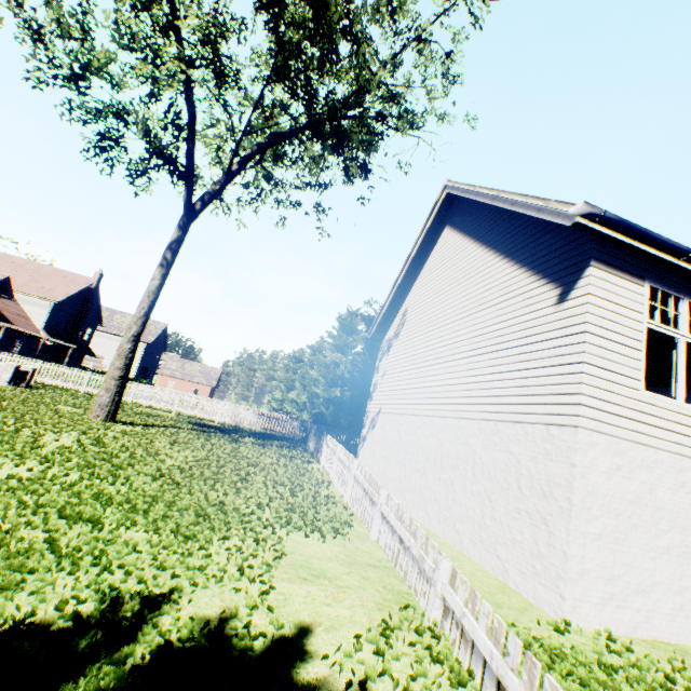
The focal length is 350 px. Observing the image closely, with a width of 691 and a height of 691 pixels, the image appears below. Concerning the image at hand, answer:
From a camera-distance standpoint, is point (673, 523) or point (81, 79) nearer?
point (673, 523)

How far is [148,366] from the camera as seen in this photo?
56.3 meters

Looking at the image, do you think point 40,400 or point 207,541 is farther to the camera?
point 40,400

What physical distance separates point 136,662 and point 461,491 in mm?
6256

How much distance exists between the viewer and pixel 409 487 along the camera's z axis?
9.46 meters

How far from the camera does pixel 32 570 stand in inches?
128

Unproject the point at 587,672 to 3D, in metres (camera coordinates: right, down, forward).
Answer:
(2.52, 3.39, 3.59)

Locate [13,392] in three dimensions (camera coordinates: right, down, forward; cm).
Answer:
(-1377, 195, 1433)

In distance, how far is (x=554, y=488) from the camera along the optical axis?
5.25m

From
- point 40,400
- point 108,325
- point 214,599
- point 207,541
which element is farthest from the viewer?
point 108,325

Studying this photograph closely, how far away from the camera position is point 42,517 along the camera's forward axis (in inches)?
164

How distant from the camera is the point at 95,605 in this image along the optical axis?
3076mm

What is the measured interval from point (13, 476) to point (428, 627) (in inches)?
235

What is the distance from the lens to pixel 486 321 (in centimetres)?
817

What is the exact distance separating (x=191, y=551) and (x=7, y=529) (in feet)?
6.33

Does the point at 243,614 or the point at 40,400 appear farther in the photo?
the point at 40,400

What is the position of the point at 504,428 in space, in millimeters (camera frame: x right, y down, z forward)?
(3050, 1582, 6617)

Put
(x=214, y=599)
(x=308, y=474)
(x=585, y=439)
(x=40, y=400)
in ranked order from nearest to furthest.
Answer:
(x=214, y=599), (x=585, y=439), (x=308, y=474), (x=40, y=400)

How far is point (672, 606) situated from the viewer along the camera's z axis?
507 cm

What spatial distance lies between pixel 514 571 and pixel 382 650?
11.6 feet

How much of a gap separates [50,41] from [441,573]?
718 inches

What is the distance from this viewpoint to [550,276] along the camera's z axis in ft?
21.6

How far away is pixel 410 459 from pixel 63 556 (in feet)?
26.2
